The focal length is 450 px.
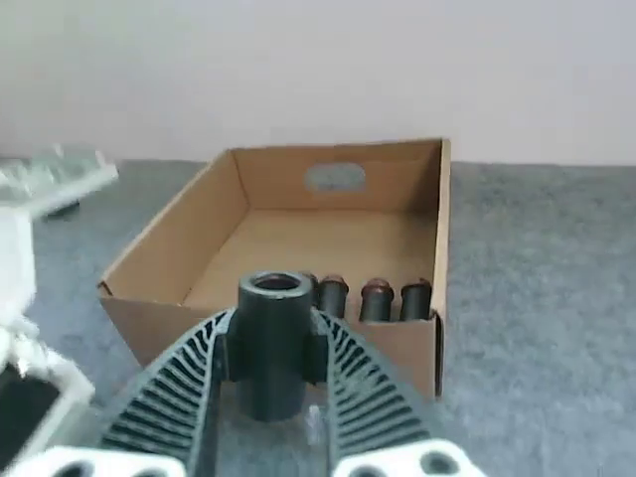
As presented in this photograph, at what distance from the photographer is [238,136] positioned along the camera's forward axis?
51.0 centimetres

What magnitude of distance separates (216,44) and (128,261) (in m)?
0.278

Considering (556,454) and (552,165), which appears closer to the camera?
(556,454)

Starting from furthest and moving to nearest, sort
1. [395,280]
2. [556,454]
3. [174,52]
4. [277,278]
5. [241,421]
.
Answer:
[174,52], [395,280], [241,421], [556,454], [277,278]

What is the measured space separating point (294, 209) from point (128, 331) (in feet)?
0.599

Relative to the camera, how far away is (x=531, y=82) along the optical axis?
1.199 ft

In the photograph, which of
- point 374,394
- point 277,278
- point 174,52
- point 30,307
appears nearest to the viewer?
point 374,394

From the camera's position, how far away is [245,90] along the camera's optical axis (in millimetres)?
473

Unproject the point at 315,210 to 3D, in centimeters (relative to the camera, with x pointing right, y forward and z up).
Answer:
(-0.9, 39.8, 2.5)

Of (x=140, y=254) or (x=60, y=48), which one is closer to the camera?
(x=140, y=254)

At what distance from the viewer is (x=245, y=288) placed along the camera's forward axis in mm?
114

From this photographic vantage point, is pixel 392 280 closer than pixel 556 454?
No

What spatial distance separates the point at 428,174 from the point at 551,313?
0.438ft

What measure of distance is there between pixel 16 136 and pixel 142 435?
745 millimetres

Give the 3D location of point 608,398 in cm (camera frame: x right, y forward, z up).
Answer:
(13.7, 21.6, -7.7)

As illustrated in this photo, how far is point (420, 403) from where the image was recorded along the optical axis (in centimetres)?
9.0

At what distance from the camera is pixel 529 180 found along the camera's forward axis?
1.278ft

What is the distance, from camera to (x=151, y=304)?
9.72 inches

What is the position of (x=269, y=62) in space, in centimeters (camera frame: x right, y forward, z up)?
(-5.5, 44.3, 17.4)

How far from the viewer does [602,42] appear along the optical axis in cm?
33.2

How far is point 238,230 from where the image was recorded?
1.304 feet

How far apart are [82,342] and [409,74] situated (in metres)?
0.341

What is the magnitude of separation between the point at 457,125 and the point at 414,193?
97mm
